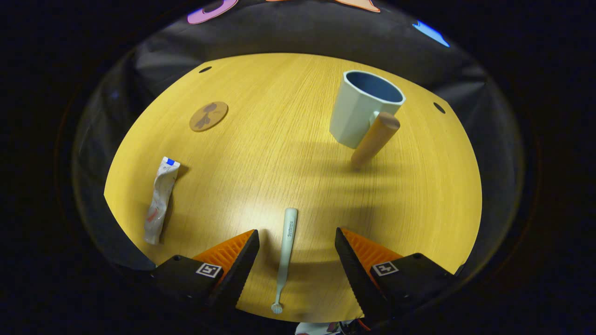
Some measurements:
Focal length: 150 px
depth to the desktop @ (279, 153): 19.8 cm
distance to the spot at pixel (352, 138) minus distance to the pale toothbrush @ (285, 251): 4.5 cm
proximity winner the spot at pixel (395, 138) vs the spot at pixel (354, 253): The spot at pixel (354, 253)
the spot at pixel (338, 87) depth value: 27.3 cm
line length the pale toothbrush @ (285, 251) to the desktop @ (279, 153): 13.8 cm
